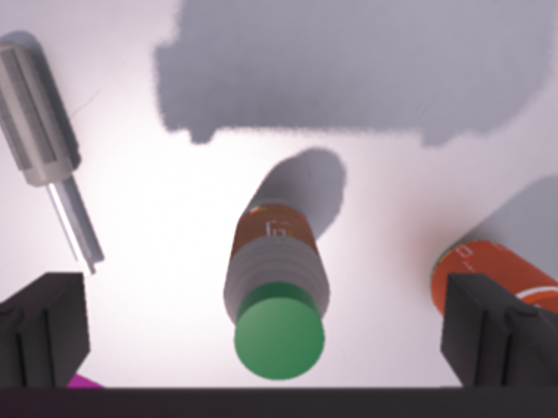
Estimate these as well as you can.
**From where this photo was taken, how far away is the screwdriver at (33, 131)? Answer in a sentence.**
By my estimate, the screwdriver at (33, 131) is 0.233 meters from the camera.

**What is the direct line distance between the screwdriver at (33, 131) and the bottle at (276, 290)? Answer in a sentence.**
The bottle at (276, 290) lies at a distance from the screwdriver at (33, 131) of about 0.149 meters.

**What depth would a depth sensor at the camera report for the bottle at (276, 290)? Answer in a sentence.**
Measured from the camera, the bottle at (276, 290) is 0.162 meters away.

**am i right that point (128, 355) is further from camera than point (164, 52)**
Yes.

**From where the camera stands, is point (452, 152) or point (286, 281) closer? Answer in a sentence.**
For point (452, 152) versus point (286, 281), closer to the camera is point (286, 281).

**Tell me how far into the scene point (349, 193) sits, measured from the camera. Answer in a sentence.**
Seen from the camera, point (349, 193) lies at a depth of 0.269 meters.

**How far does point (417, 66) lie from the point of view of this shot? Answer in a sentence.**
Measured from the camera, point (417, 66) is 0.253 meters away.

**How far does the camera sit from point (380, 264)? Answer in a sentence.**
The camera is separated from point (380, 264) by 0.279 meters.

